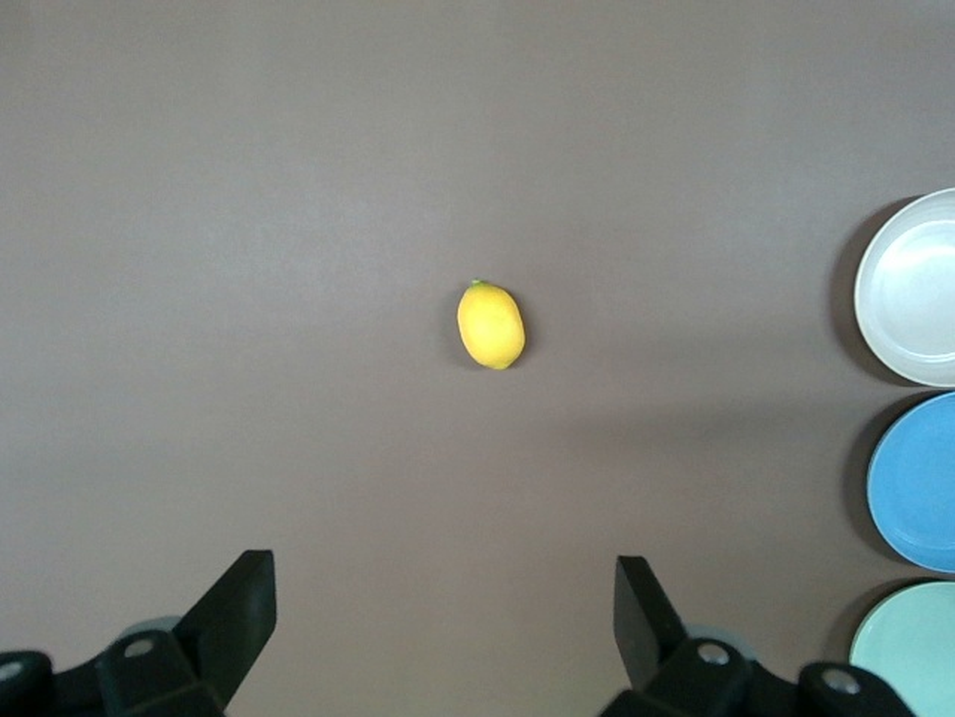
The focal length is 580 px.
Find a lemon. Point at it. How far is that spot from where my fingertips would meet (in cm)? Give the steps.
Where the fingertips would meet: at (445, 583), depth ~ 16.4 cm
Lemon: at (488, 314), depth ~ 55.9 cm
Forward = object depth - fingertip depth = 55.9 - 16.4 = 39.5 cm
Right of the fingertips ~ 1.7 cm
Down from the fingertips ~ -11.1 cm
Distance = sqrt(forward**2 + right**2 + down**2) = sqrt(39.5**2 + 1.7**2 + (-11.1)**2) = 41.1 cm
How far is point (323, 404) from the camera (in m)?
0.64
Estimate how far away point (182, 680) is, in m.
0.09
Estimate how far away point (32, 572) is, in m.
0.67
